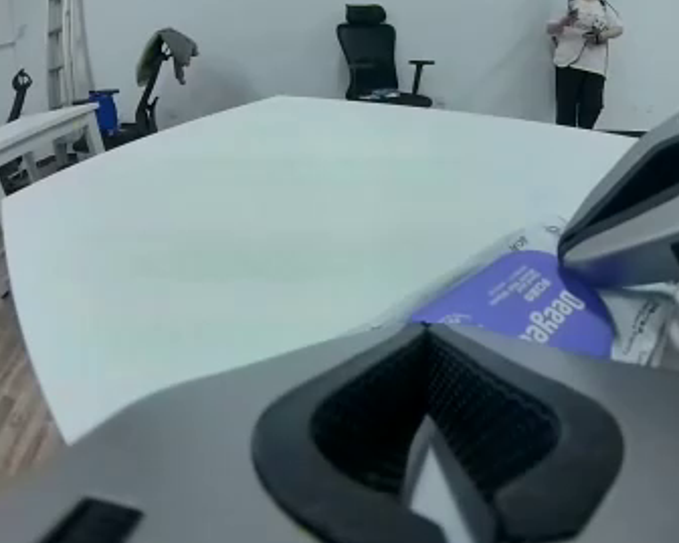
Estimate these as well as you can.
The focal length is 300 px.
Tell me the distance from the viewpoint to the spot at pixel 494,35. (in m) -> 1.82 m
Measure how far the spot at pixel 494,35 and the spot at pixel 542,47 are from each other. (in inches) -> 20 in
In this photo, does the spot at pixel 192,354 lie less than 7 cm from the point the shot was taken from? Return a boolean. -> false
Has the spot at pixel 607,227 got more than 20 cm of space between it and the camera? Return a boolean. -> false
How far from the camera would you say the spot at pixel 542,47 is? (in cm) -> 180 cm
